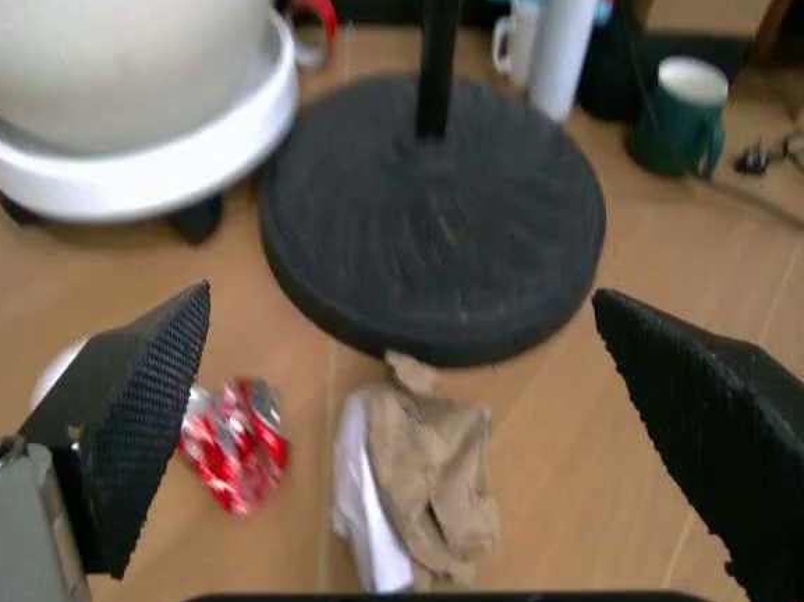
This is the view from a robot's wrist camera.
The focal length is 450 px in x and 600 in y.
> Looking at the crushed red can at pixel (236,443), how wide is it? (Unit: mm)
approximately 79 millimetres
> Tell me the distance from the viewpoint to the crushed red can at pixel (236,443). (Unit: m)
approximately 0.376 metres
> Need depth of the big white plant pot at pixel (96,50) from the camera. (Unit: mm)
approximately 420 millimetres
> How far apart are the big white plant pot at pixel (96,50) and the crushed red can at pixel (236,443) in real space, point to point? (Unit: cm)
approximately 30.5 centimetres
